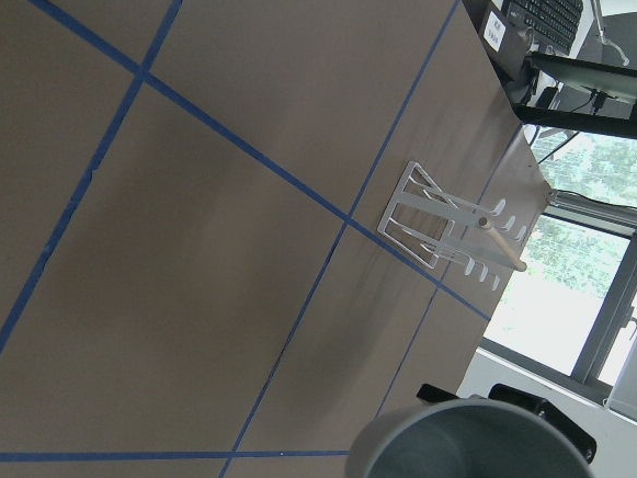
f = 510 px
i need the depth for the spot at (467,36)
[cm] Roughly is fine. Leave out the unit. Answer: 87
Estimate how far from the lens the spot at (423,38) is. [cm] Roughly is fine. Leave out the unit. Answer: 78
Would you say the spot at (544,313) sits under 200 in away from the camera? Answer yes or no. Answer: yes
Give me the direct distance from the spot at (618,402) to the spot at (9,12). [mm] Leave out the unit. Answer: 2589
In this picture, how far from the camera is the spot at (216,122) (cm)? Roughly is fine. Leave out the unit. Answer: 56
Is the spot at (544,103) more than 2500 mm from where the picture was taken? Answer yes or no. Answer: no
